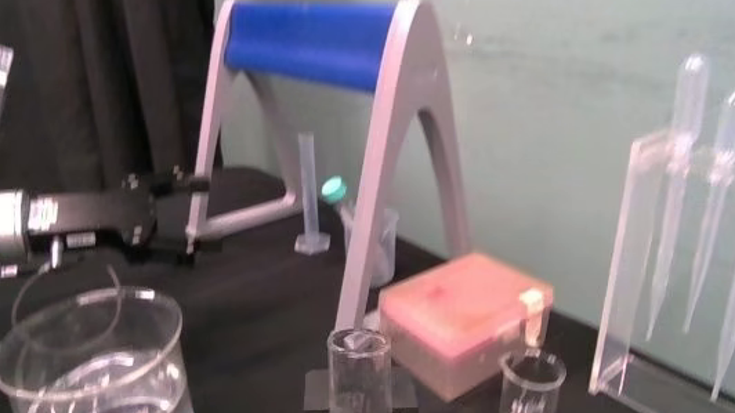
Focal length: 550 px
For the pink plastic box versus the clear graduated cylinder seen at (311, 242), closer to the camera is the pink plastic box.
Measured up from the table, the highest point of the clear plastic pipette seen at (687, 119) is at 24 cm.
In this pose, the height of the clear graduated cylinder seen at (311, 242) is 13 cm.
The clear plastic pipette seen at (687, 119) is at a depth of 33 cm.
